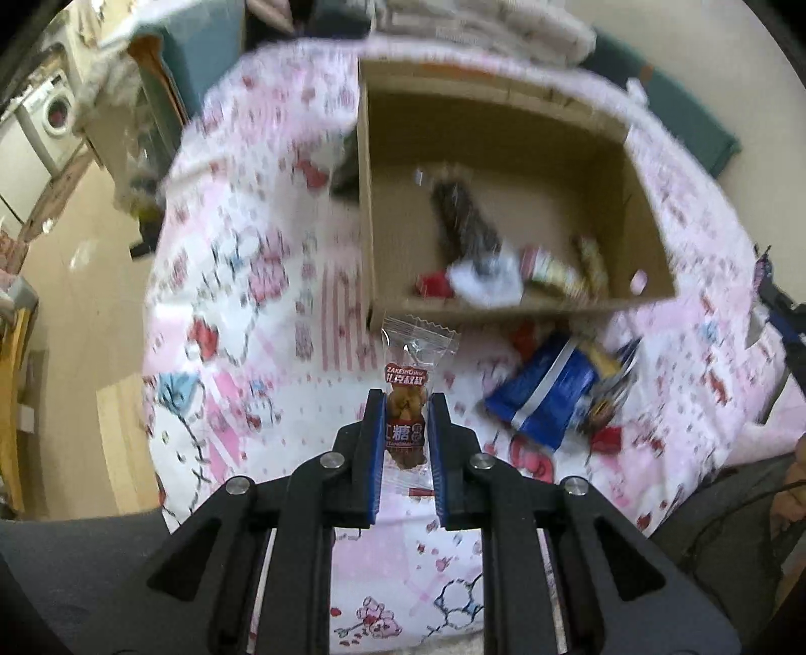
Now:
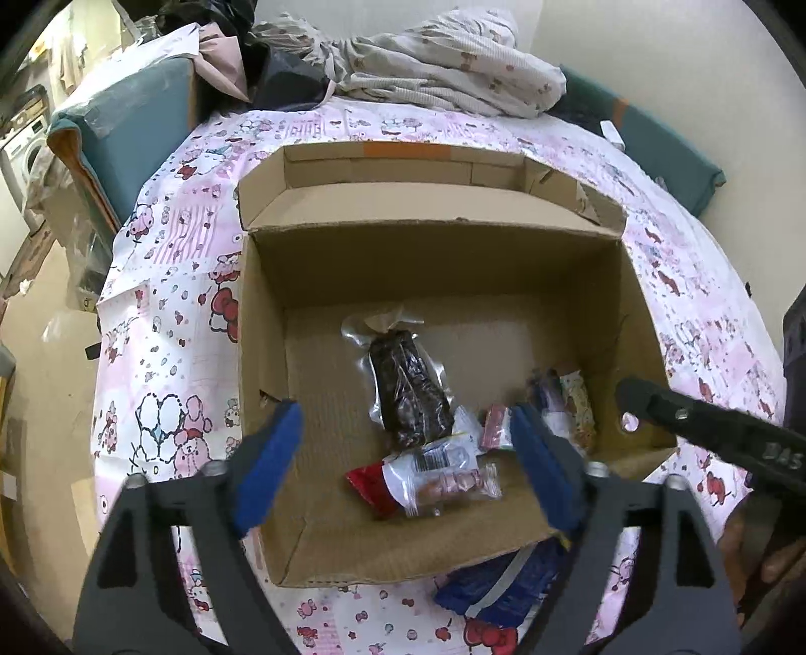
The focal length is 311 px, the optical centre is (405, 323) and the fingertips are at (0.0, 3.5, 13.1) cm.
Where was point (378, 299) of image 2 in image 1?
[439, 160]
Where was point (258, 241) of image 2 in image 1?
[372, 90]
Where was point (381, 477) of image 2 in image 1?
[443, 279]
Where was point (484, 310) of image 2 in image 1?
[520, 183]
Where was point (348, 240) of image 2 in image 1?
[424, 108]
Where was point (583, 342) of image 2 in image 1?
[598, 219]
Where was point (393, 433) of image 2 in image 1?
[454, 246]
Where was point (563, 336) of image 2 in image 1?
[582, 213]
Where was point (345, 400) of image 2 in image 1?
[413, 226]
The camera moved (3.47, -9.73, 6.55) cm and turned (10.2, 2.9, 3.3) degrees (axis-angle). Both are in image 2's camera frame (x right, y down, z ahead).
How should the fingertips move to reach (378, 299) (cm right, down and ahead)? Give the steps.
In image 1: (439, 160)
Lens distortion: too large to triangulate
Depth ~ 24.9 cm
Right of the camera = (x - centre x) * depth / focal length = (378 - 405) * 24.9 / 311 = -2.2 cm
Down from the camera = (y - centre y) * depth / focal length = (299 - 323) * 24.9 / 311 = -1.9 cm
Offset = (right, down, depth) - fingertips = (-2.2, -1.9, 24.9) - (0.0, 3.5, 13.1) = (-2.2, -5.4, 11.8) cm
Would the fingertips close on that exact spot? no
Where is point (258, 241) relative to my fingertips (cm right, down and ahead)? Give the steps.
In image 1: (372, 90)
Lens distortion: noticeable, but triangulation still works here
Corrected for the turn = (372, 90) rotated by (-10.2, -2.9, -3.3) degrees = (350, 168)
Shift in x = 350 - 258 = 92 px
Pixels from centre = 350 - 405 = -55 px
Depth = (focal length * move right - pixels from centre * move ahead) / shift = (311 * 3.47 - (-55) * 6.55) / 92 = (1079.17 - (-360.25)) / 92 = 1439.42 / 92 = 15.6 cm
Right of the camera ~ -8.1 cm
Down from the camera ~ -4.6 cm
Offset = (right, down, depth) - fingertips = (-8.1, -4.6, 15.6) - (0.0, 3.5, 13.1) = (-8.1, -8.1, 2.5) cm
Would the fingertips close on that exact spot? no
